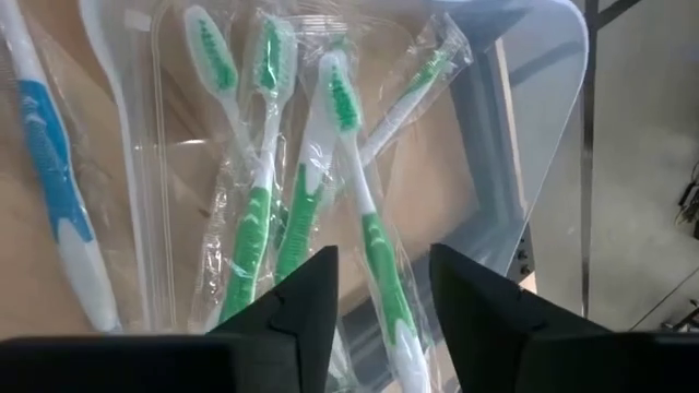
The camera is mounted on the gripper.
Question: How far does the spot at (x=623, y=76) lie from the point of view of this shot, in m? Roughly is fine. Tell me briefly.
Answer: Relative to the camera, the spot at (x=623, y=76) sits at a depth of 1.77 m.

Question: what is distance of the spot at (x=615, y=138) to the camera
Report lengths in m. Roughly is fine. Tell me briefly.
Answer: The spot at (x=615, y=138) lies at roughly 2.01 m from the camera.

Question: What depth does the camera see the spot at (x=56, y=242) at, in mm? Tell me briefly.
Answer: The z-distance from the camera to the spot at (x=56, y=242) is 134 mm.

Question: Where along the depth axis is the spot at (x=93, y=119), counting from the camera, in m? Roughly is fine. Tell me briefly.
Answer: Relative to the camera, the spot at (x=93, y=119) sits at a depth of 0.12 m.

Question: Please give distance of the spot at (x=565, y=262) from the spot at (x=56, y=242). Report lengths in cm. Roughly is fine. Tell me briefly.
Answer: The Euclidean distance from the spot at (x=565, y=262) to the spot at (x=56, y=242) measures 280 cm.

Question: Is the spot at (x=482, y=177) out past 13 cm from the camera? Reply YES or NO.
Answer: YES

